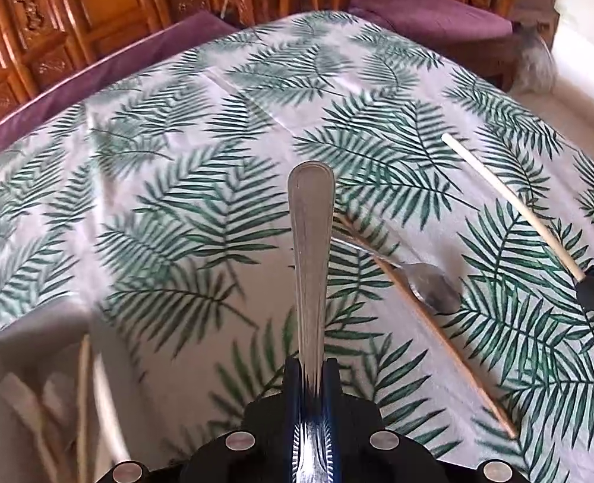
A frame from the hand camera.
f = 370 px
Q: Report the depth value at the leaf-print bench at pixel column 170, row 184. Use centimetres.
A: 33.6 centimetres.
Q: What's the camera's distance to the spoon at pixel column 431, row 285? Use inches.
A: 9.6 inches.
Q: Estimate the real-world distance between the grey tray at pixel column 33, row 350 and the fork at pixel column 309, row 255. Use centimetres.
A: 22.5 centimetres.
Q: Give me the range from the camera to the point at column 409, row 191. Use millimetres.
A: 303 millimetres.
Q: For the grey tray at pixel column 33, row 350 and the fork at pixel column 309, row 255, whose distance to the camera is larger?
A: The grey tray.
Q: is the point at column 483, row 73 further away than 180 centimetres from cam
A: Nope.
